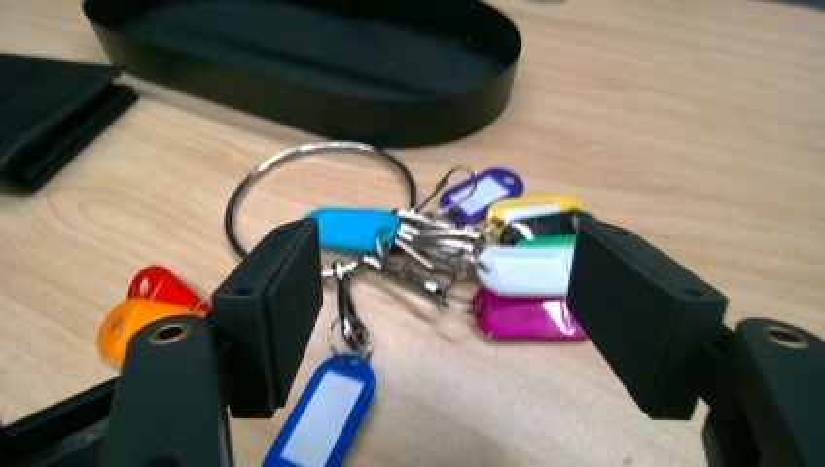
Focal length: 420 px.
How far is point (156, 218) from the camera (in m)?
0.185
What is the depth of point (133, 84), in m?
0.260
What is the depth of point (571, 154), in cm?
22.6
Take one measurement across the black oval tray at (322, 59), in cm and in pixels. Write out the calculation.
True size: about 22.8 cm
Edge pixels: (135, 73), (514, 73)
Size in pixels = 514 - 135 = 379 px
